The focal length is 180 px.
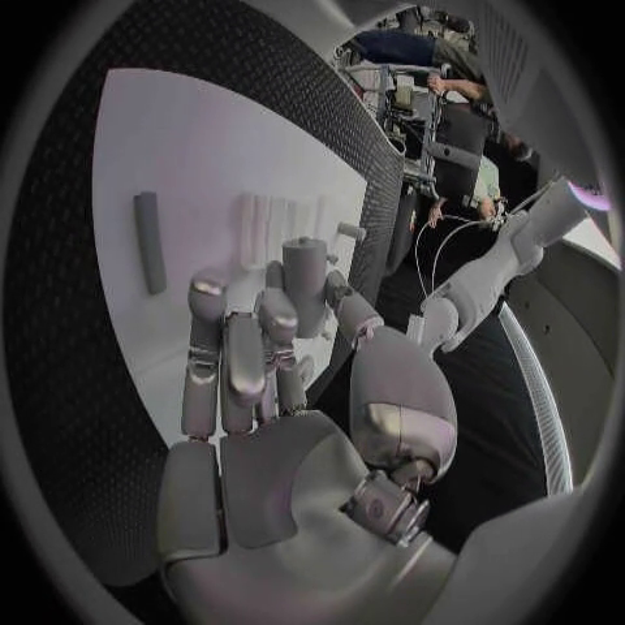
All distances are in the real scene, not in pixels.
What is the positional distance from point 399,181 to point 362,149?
359mm

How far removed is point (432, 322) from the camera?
301mm

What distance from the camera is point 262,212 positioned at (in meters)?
0.148

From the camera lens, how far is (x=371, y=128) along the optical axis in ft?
0.846

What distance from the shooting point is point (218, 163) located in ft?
0.335

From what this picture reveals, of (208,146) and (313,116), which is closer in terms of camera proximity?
(208,146)

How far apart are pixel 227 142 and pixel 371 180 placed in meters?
0.326

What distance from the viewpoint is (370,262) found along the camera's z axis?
19.49 inches

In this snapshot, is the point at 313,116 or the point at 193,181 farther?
the point at 313,116

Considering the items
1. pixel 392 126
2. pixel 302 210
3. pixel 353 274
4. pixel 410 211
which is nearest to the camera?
pixel 302 210

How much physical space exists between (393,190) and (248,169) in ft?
1.787

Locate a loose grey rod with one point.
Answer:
[149,242]

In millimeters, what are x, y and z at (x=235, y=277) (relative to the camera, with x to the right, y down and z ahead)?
(-67, -24, 151)

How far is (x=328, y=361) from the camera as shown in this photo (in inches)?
18.42

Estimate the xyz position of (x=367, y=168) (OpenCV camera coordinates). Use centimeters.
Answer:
(12.1, -23.0, 29.5)

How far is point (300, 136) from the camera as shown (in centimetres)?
14.8

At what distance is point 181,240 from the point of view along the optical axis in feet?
0.335
